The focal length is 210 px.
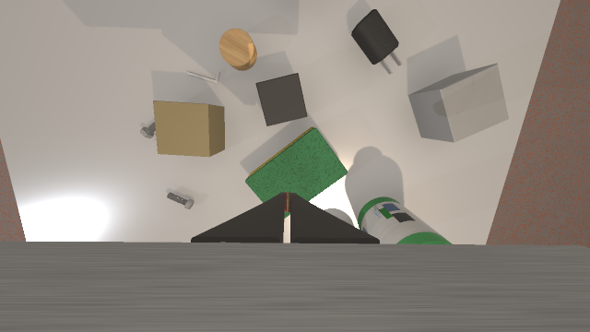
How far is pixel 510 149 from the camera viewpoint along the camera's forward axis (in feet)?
0.862

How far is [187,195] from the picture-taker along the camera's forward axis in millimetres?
266

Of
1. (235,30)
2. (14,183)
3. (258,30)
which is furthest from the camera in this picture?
(14,183)

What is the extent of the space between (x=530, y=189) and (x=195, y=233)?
1.767m

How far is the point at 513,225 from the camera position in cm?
125.6

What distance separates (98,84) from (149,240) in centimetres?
20.0

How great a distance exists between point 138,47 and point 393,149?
315 mm

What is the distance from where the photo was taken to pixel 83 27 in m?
0.221

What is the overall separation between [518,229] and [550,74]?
0.881m

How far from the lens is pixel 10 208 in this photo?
116.0 centimetres

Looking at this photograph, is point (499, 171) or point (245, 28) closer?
point (245, 28)

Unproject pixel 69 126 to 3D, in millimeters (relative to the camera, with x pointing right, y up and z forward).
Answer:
(-266, 46, 244)

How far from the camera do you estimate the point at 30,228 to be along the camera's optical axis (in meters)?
0.272

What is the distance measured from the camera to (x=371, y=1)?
0.222m

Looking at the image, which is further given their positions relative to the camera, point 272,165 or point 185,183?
point 185,183

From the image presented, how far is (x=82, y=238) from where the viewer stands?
0.277m

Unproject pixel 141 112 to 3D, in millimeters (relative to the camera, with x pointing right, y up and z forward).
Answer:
(-179, 63, 242)
